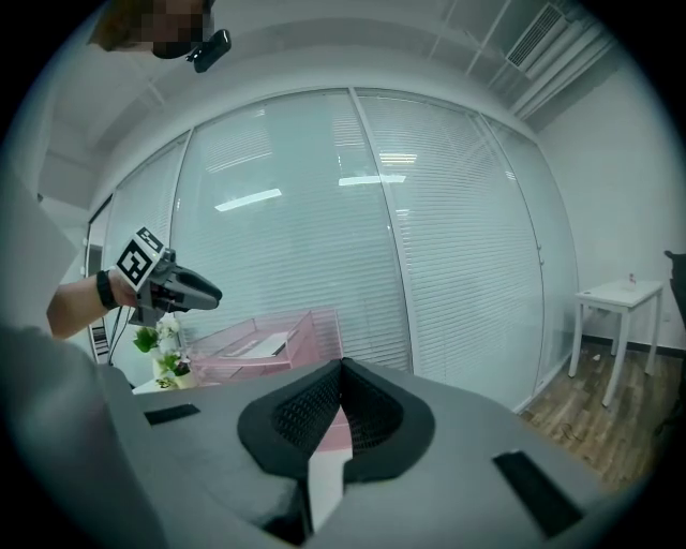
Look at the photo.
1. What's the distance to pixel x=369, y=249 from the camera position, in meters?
About 0.627 meters.
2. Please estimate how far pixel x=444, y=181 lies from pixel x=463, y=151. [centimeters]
About 36.4 centimeters.
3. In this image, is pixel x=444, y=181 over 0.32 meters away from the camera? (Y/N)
Y.
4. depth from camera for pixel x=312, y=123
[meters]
About 0.669 meters.
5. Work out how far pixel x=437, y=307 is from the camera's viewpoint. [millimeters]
About 626 millimeters.
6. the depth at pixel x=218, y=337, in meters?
About 0.330 meters.
